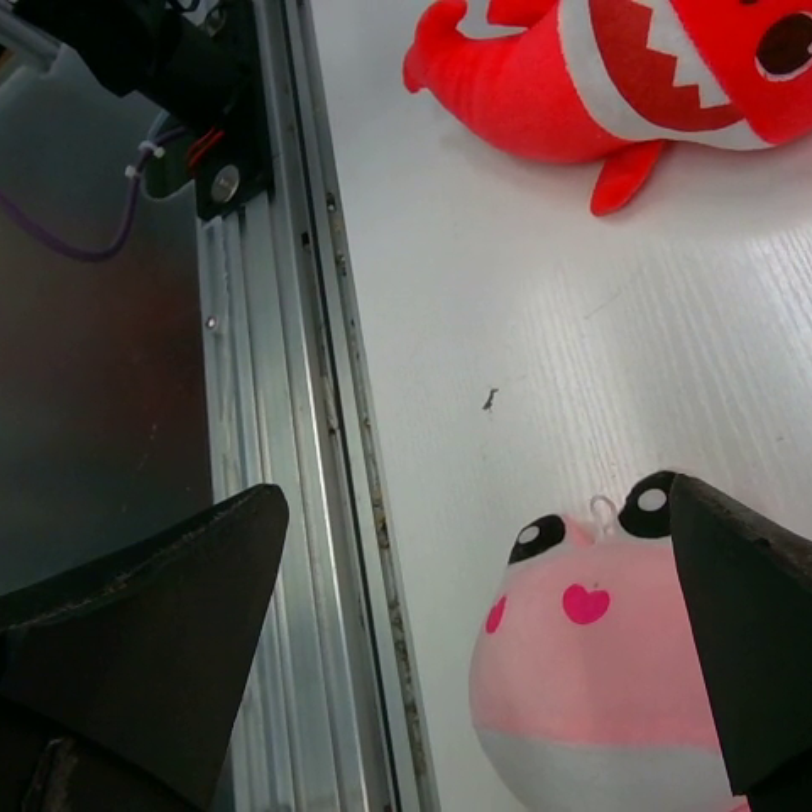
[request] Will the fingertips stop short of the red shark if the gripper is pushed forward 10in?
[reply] No.
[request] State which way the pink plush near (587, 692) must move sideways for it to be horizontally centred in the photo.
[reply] Left.
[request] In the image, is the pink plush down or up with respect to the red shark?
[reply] Down.
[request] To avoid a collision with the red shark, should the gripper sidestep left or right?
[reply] Left.
